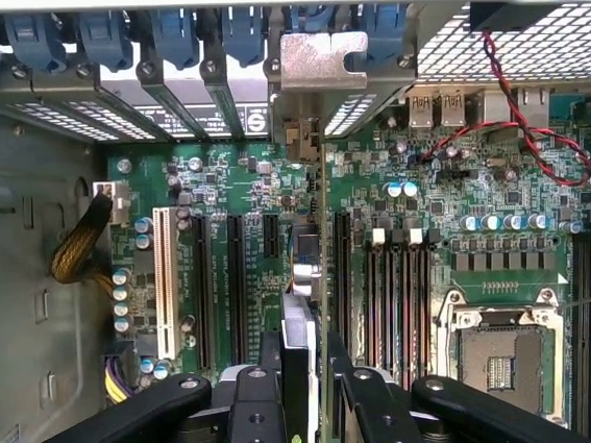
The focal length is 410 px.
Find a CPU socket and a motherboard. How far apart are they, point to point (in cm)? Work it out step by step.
CPU socket: pixel (498, 364), depth ≈ 24.3 cm
Motherboard: pixel (247, 179), depth ≈ 24.0 cm
Gap in the image plane ≈ 18.6 cm
Depth gap = 24.3 − 24.0 = 0.3 cm
Total distance = √(gap in the image plane² + depth gap²) = √(18.6² + 0.3²) = 18.6 cm
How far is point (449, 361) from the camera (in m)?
0.240
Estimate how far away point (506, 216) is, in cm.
24.0
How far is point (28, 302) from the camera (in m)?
0.174
